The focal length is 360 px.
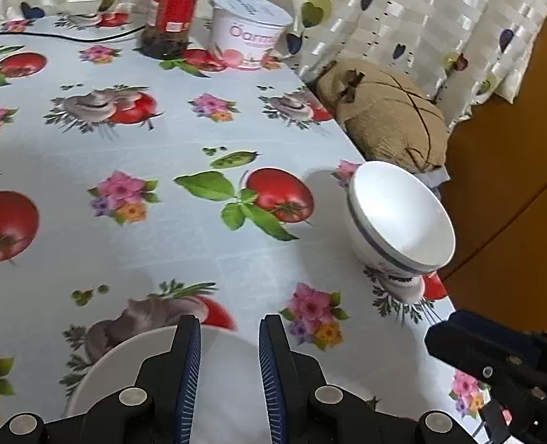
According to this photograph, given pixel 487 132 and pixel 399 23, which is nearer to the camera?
pixel 399 23

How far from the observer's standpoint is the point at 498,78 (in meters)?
0.743

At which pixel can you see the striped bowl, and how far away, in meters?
(400, 222), 0.341 meters

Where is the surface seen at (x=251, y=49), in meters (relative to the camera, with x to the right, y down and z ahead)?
(-0.024, -0.232, 0.449)

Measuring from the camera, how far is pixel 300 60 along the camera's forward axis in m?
0.658

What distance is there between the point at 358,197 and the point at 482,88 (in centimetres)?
74.6

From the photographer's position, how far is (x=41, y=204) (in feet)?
0.784

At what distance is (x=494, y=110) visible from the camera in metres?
0.819

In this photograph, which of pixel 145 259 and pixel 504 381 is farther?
pixel 145 259

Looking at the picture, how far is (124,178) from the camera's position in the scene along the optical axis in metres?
0.284

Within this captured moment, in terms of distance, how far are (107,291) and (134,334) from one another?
0.117ft

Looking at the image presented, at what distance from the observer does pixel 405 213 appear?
1.110 ft

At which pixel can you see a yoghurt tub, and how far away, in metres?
(249, 30), 0.423 metres

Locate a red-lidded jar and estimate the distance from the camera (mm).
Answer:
[173, 7], 371 mm

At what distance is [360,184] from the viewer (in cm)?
30.4

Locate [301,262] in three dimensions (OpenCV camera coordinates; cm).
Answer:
(2.3, 3.3, 29.8)

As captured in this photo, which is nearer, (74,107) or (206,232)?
(206,232)

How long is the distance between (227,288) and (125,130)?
0.185 meters

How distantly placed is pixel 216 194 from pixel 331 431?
258 mm

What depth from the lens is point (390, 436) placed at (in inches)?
2.77
